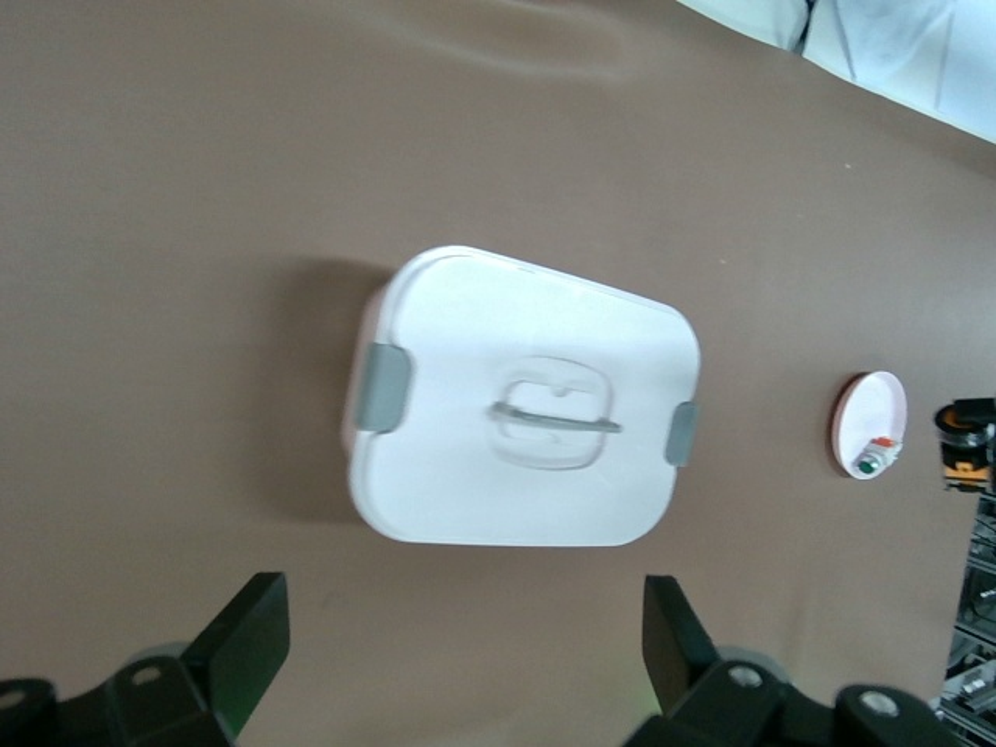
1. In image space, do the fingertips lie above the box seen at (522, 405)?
No.
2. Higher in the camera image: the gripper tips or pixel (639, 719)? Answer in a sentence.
In the camera image, the gripper tips appear higher than pixel (639, 719).
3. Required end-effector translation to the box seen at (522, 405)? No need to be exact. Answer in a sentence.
Your fingertips get to the box seen at (522, 405) if you move the hand 3 cm right, 1 cm up and 35 cm forward.
